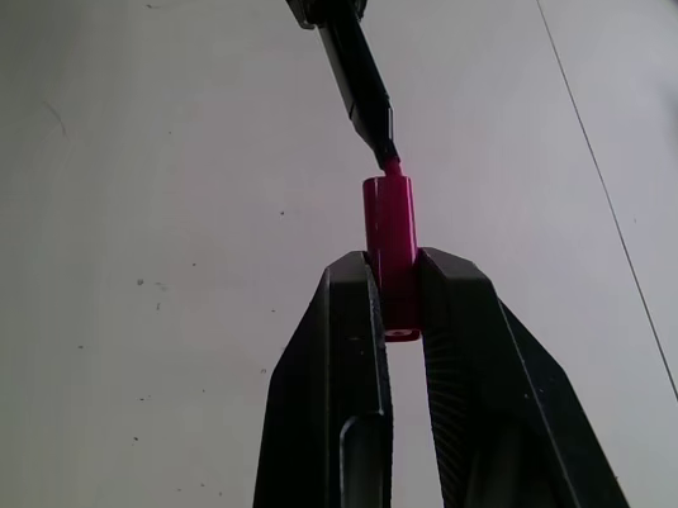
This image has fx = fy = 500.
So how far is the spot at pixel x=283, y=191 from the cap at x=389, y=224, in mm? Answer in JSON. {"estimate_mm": 106}
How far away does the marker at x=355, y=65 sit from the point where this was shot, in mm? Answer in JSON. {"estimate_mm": 111}
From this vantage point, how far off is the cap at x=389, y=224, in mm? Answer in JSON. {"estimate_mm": 100}
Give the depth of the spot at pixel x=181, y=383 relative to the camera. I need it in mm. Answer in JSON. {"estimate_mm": 155}
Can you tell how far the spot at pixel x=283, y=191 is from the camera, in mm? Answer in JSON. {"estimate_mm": 199}
